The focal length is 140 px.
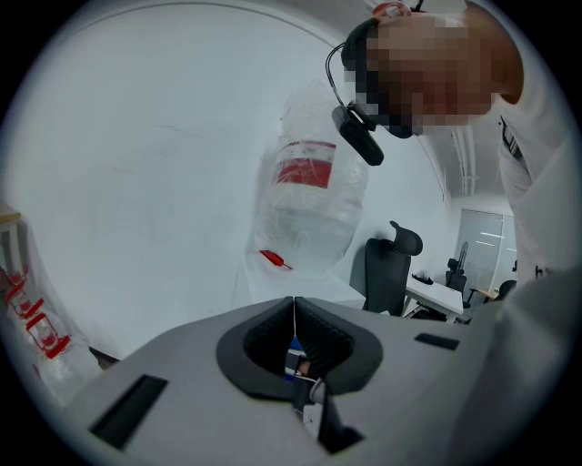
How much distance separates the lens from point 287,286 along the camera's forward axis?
290mm

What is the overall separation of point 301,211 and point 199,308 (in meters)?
0.48

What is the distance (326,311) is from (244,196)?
15.81 inches

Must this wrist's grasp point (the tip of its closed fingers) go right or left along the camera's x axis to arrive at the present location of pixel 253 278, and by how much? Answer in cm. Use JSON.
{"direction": "left", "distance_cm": 9.5}

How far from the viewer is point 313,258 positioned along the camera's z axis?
291 mm

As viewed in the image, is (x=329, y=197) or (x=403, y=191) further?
(x=403, y=191)

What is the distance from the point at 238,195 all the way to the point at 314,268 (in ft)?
1.01

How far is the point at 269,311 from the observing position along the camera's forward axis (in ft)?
0.27

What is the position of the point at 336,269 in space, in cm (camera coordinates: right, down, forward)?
(21.7, 19.2, 63.7)

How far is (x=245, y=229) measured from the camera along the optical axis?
42.4 centimetres

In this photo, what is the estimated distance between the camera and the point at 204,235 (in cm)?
38.0

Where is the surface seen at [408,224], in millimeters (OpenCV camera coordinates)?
(977, -52, 948)

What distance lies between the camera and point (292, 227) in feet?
0.87

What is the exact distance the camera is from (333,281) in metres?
0.38

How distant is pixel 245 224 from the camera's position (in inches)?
16.58

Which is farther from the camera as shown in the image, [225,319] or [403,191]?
[403,191]

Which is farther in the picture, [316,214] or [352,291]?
[352,291]

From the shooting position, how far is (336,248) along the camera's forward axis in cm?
29.3

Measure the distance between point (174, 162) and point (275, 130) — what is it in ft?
1.12

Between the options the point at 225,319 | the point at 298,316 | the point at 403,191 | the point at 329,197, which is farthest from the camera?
the point at 403,191

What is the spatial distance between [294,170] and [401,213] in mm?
1000

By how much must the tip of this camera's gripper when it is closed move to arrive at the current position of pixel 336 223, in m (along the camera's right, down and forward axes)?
(0.080, -0.068, 0.159)

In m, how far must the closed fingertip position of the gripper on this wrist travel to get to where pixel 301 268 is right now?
0.20

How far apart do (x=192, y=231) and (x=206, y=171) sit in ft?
0.62

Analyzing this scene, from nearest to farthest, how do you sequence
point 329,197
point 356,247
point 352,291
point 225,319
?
1. point 225,319
2. point 329,197
3. point 352,291
4. point 356,247

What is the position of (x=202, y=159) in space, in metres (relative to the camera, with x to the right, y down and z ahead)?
(-0.272, -0.214, 0.343)

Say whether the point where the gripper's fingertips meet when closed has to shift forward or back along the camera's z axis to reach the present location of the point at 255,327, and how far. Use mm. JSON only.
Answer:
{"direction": "back", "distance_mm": 47}
